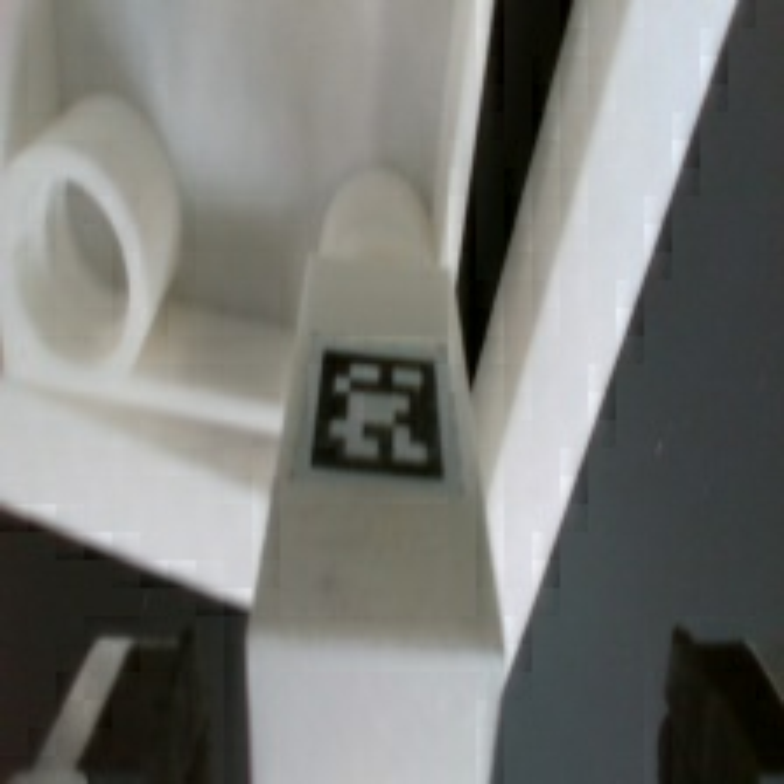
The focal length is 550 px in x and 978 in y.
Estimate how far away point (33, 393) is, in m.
0.13
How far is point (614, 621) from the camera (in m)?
0.19
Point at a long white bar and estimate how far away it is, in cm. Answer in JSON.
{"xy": [631, 78], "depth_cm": 11.5}
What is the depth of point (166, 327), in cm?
14.5
